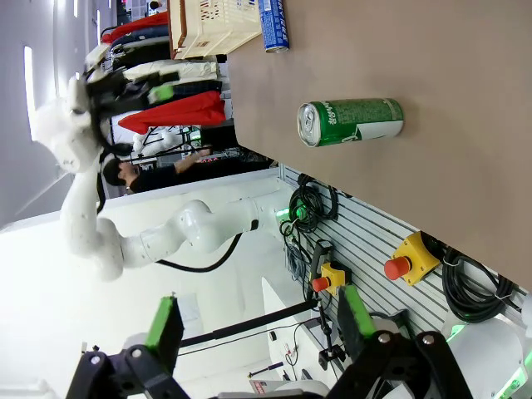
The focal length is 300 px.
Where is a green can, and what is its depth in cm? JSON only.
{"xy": [349, 121], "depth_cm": 32.1}
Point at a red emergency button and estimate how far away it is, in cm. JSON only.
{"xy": [397, 268], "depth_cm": 48.2}
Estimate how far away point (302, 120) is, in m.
0.336
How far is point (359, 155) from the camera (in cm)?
45.7
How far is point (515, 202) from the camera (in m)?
0.220
